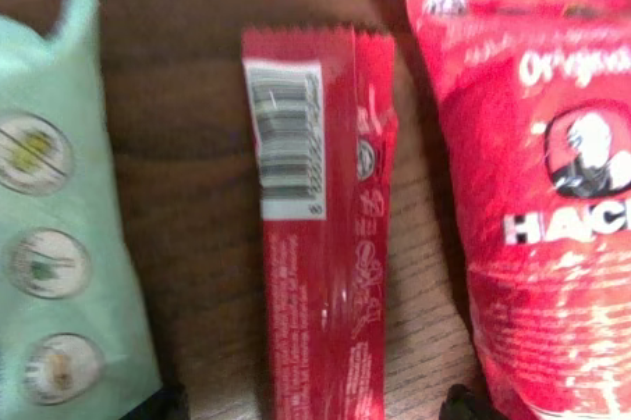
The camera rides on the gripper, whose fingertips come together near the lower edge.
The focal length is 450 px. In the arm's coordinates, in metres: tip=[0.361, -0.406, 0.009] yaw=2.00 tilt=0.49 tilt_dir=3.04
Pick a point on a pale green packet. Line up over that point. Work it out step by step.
Pale green packet: at (9, 306)
Going straight down, the gripper lands at: (306, 409)
Gap right in the image ≈ -0.052 m
Gap up in the image ≈ 0.025 m
Image right, in the arm's axes = (cos(yaw), sin(yaw)) = (cos(2.00), sin(2.00)) = (-0.416, 0.909)
Image up, in the arm's axes = (-sin(yaw), cos(yaw)) = (-0.909, -0.416)
Move = gap right * image right + gap up * image up = -0.052 * (-0.416, 0.909) + 0.025 * (-0.909, -0.416) = (-0.001, -0.058) m
Goal = tip + move = (0.361, -0.406) + (-0.001, -0.058) = (0.360, -0.464) m
Distance to move = sqrt((-0.001)^2 + (-0.058)^2) = 0.058 m
Lined up to begin with (within 0.02 m)? 0.058 >= 0.02, so no
